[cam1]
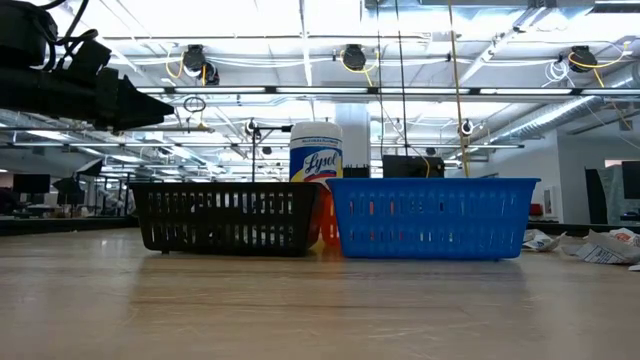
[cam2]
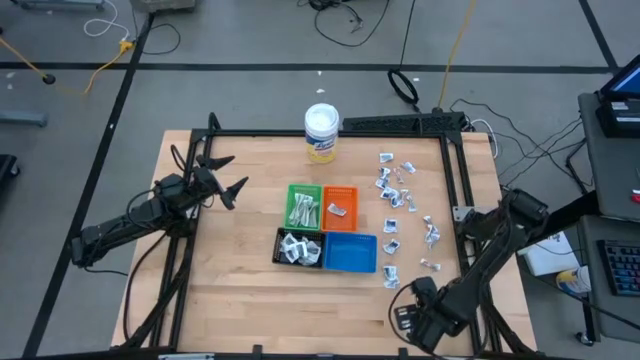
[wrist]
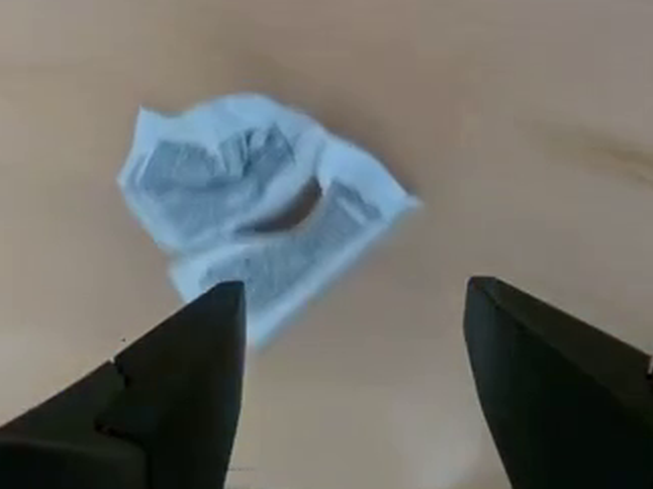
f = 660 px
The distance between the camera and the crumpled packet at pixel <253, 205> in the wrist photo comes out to 15.2 cm.
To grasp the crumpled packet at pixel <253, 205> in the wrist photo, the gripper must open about 5.6 cm.
